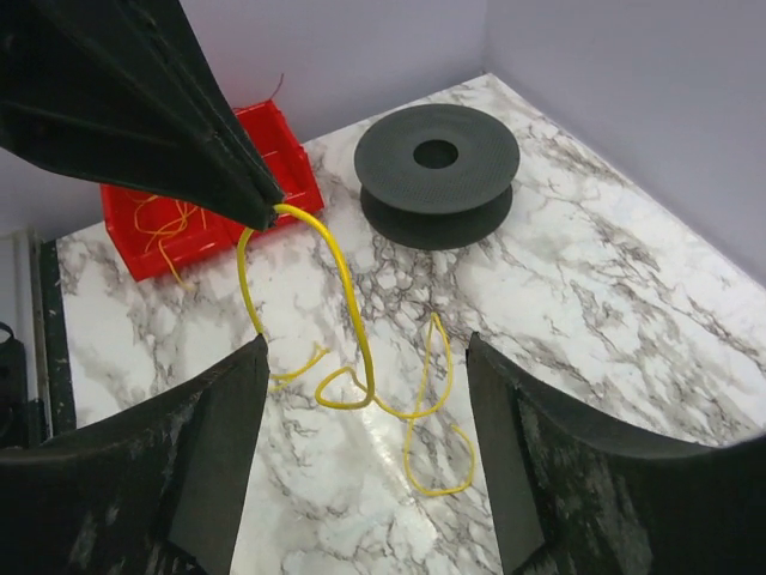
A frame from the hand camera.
Query: Say the depth of the red plastic two-compartment bin. Report lengths in mm.
Result: about 556 mm
Query: Find the true width of the spool. Report lengths in mm.
Result: about 177 mm
